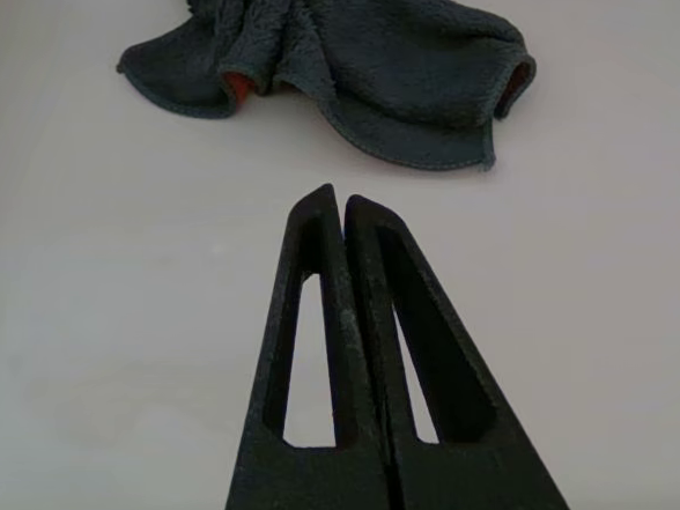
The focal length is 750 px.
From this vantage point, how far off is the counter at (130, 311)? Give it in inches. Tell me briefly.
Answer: Depth: 11.2 inches.
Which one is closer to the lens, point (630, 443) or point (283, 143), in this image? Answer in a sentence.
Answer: Point (630, 443) is nearer the lens.
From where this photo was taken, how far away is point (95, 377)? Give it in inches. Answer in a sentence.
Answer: Point (95, 377) sits about 10.6 inches away.
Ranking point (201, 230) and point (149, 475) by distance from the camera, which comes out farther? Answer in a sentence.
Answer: Point (201, 230) is the farther one.
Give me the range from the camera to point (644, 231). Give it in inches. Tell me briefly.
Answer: Looks like 12.2 inches.
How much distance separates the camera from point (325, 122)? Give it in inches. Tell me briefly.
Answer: 13.1 inches or so.
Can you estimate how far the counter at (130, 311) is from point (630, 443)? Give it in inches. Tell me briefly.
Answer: Looks like 7.4 inches.
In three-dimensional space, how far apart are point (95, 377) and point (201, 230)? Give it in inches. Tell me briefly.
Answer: roughly 2.9 inches
